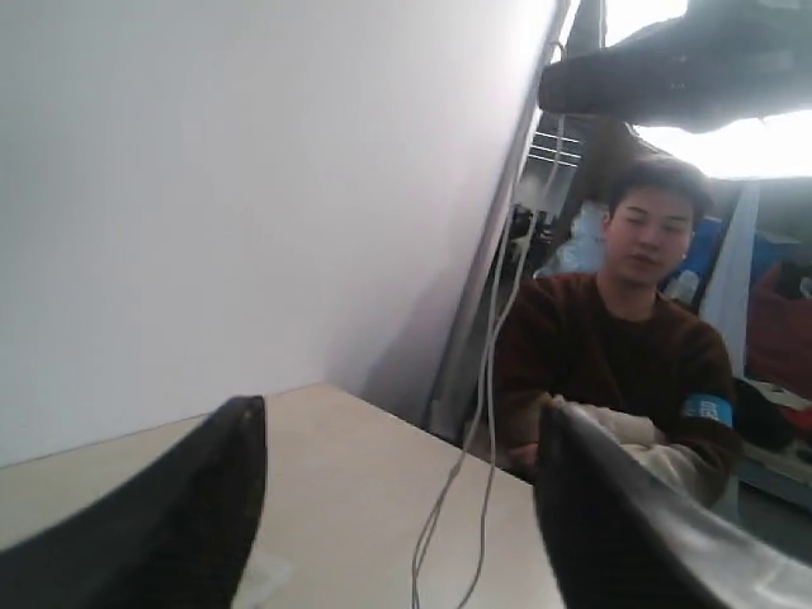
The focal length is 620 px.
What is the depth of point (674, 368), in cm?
123.5
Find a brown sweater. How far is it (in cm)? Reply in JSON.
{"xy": [562, 345], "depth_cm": 125.0}
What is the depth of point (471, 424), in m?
1.36
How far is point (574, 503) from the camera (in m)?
0.10
